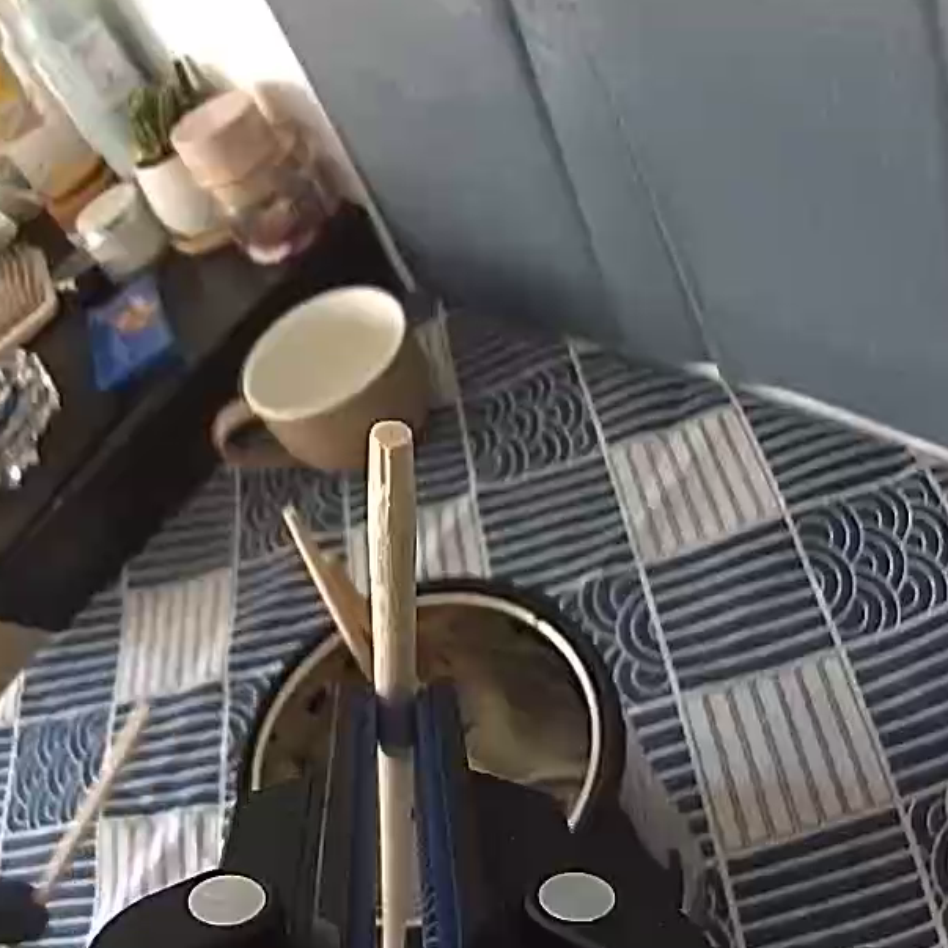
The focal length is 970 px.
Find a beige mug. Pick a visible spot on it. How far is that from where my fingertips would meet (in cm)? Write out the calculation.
Where the fingertips would meet: pixel (382, 735), depth ≈ 12.9 cm
Beige mug: pixel (337, 365), depth ≈ 55.4 cm
Ahead = object depth - fingertip depth = 55.4 - 12.9 = 42.5 cm
Right of the fingertips ≈ -2.3 cm
Down from the fingertips ≈ -9.5 cm
Straight-line distance = √(ahead² + right² + down²) = √(42.5² + (-2.3)² + (-9.5)²) = 43.6 cm
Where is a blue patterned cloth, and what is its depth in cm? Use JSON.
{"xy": [887, 670], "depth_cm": 35.7}
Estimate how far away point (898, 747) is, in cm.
33.4
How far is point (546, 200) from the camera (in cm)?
48.0
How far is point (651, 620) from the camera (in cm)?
42.2
